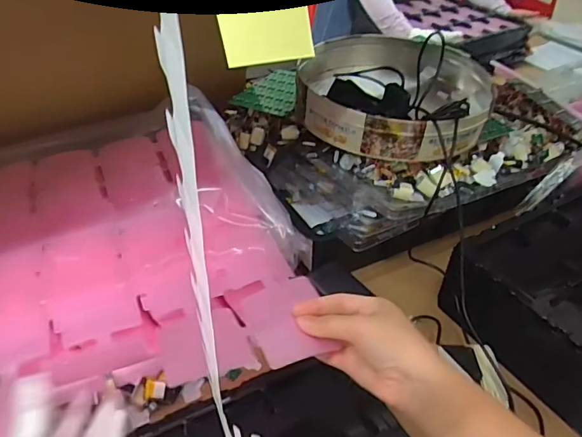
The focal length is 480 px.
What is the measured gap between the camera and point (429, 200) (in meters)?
0.57

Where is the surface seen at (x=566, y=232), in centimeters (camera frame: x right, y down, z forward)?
(39.8, 2.0, 68.6)

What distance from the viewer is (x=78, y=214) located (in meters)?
0.56

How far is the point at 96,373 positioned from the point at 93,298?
82 millimetres

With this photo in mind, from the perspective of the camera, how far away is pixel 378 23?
4.157ft

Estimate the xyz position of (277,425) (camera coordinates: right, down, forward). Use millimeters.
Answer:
(-16, 246, 564)

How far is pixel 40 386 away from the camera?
34.1 cm

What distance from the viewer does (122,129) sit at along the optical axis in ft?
2.34

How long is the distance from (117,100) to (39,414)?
645mm

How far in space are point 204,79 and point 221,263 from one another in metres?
0.44

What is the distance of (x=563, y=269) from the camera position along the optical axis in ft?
2.01

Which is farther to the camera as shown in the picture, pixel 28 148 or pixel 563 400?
pixel 28 148

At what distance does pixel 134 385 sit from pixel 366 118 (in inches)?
15.62

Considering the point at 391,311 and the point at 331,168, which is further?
the point at 331,168

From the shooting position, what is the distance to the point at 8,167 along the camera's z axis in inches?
24.30

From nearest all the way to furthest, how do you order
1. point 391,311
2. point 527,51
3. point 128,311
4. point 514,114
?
point 391,311 < point 128,311 < point 514,114 < point 527,51

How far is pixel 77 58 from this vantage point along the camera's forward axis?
820mm

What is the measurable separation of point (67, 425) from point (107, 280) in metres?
0.14

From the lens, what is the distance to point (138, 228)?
0.55 meters

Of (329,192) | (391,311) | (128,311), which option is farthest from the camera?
(329,192)

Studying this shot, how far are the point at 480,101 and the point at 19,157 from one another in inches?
25.68

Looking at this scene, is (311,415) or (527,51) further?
(527,51)

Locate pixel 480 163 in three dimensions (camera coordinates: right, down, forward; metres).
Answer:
(0.261, -0.076, 0.656)
